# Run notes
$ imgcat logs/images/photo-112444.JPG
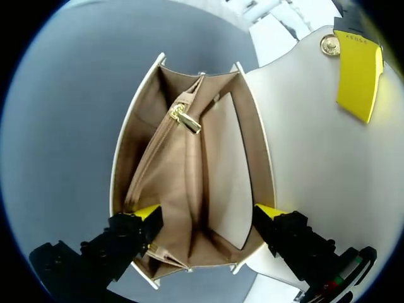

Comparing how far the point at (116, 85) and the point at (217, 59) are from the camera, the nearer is the point at (116, 85).
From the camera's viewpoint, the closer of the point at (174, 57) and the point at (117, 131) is the point at (117, 131).
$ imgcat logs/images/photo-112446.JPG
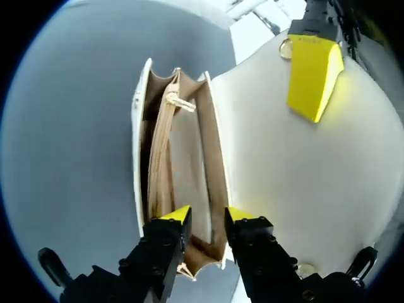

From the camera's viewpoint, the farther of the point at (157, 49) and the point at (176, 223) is the point at (157, 49).
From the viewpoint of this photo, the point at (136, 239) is 6.5 inches away.
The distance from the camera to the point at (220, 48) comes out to 12.7 inches.
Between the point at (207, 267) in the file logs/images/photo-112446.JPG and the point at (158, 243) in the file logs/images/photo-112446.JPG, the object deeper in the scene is the point at (207, 267) in the file logs/images/photo-112446.JPG.
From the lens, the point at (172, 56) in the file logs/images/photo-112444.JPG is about 7.5 inches away.
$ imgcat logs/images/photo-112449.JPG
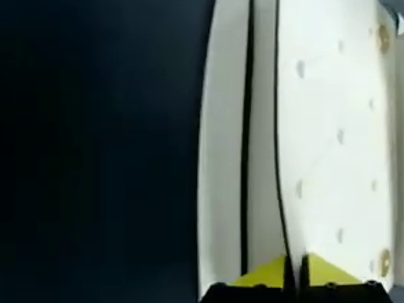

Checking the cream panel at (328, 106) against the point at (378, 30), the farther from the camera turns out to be the point at (378, 30).
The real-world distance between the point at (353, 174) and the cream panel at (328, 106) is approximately 1.5 inches.
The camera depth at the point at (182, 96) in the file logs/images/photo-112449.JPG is 5.5 inches.
